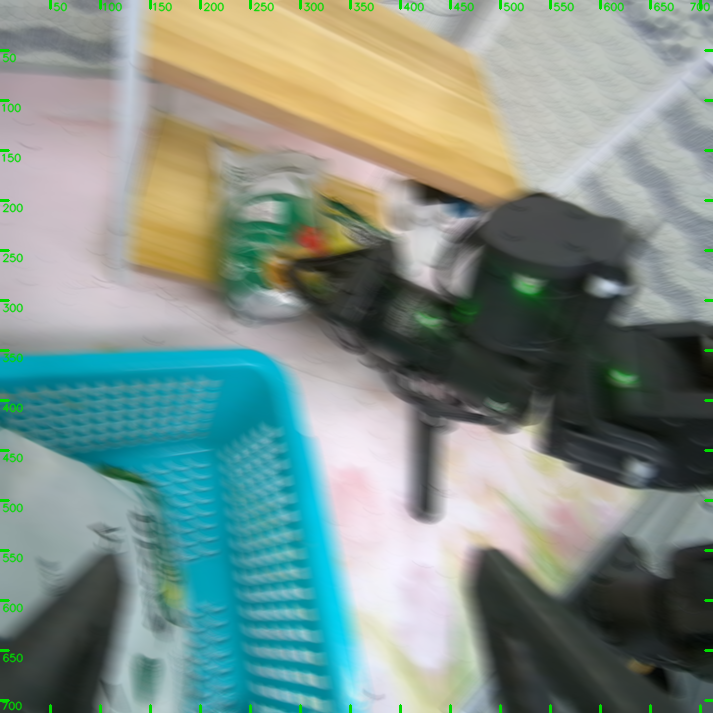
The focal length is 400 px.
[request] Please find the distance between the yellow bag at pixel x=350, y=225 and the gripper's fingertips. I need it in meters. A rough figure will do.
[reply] 0.40 m.
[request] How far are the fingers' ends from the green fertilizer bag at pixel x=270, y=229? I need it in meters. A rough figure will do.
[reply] 0.30 m.
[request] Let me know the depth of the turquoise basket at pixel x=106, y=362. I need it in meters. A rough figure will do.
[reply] 0.24 m.
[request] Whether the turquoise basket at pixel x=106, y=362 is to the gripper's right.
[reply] No.
